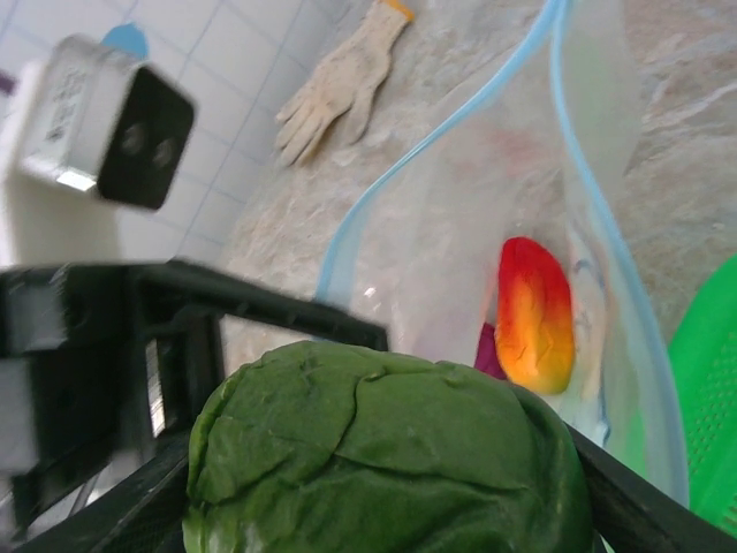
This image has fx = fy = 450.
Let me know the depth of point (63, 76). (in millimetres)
Looks like 124 millimetres.

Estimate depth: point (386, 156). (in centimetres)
Approximately 48.8 centimetres.

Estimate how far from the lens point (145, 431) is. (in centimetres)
12.8 centimetres, roughly.

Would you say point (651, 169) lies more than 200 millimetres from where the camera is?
yes

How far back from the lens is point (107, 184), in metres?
That's 0.131 metres.

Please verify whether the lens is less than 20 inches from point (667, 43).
yes

